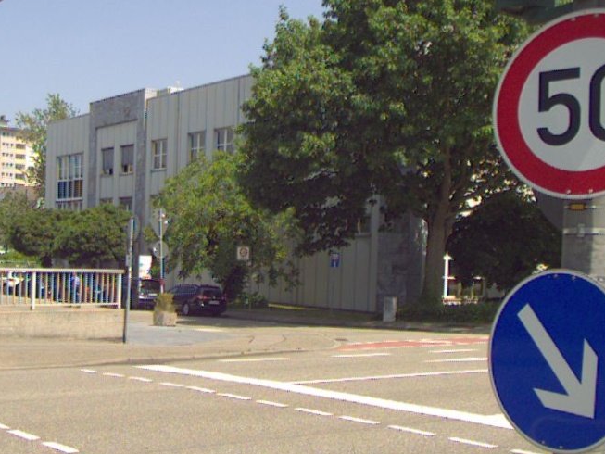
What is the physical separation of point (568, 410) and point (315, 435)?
5.63 m

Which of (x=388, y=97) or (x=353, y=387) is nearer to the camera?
(x=353, y=387)

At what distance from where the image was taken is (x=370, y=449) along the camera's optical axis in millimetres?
8004

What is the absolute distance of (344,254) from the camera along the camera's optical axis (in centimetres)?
4930

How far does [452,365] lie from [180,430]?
7.88 metres

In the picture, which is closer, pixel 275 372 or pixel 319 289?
pixel 275 372

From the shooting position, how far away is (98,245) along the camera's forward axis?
2443 inches

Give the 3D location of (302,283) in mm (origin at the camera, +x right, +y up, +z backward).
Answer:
(-98, -3045, -51711)

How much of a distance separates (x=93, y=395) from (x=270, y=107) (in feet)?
80.1

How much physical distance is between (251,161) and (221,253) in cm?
1062

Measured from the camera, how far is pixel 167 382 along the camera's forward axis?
39.1ft

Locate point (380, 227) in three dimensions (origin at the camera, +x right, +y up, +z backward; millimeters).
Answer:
(3700, -79, -47266)

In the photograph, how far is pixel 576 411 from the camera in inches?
124

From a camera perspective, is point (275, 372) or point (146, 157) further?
point (146, 157)

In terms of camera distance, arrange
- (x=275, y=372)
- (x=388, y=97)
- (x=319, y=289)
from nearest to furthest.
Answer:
1. (x=275, y=372)
2. (x=388, y=97)
3. (x=319, y=289)

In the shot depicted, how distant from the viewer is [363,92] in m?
31.4

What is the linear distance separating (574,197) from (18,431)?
610cm

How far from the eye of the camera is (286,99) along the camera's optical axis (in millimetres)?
32285

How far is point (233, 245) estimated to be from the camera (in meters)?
43.9

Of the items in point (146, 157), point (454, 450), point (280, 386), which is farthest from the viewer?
point (146, 157)

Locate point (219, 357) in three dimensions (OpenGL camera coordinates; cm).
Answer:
(-147, -220, -1594)

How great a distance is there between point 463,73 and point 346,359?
12955mm

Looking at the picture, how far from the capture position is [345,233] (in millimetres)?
49270
